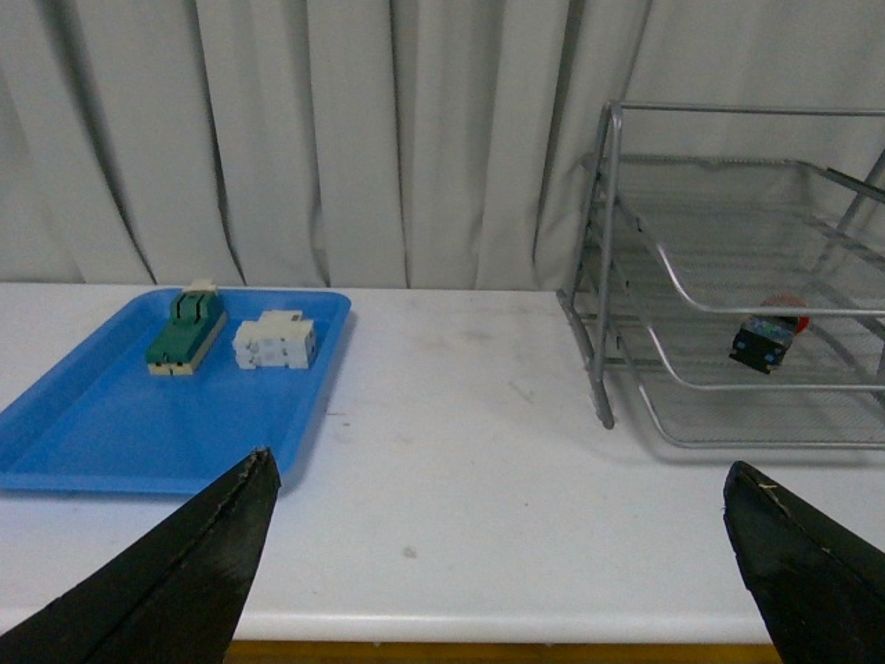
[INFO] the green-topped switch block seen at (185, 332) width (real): 0.053 m.
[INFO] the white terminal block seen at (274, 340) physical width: 0.084 m.
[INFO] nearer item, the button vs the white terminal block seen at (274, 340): The button.
